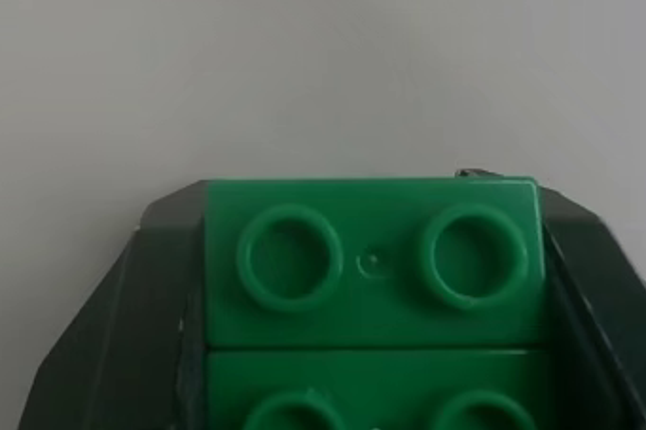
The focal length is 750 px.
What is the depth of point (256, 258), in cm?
7.5
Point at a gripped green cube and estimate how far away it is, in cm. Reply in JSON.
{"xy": [319, 264], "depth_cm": 7.4}
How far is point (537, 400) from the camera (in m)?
0.070
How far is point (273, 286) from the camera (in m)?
0.074
